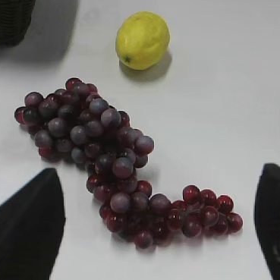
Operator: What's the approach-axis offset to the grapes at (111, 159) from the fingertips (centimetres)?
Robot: 17.0 centimetres.
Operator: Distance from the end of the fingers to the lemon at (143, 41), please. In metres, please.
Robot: 0.298 metres.
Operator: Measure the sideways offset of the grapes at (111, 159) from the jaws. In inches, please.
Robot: Left by 1.6 inches.
